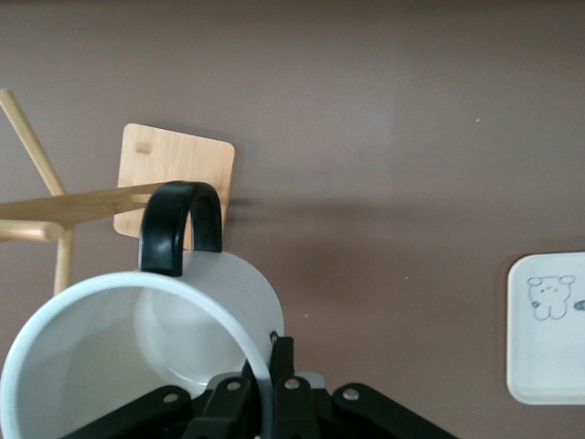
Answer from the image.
white cup (x, y): (x=111, y=367)
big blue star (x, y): not in the image
pixel of the rack peg: (x=83, y=207)
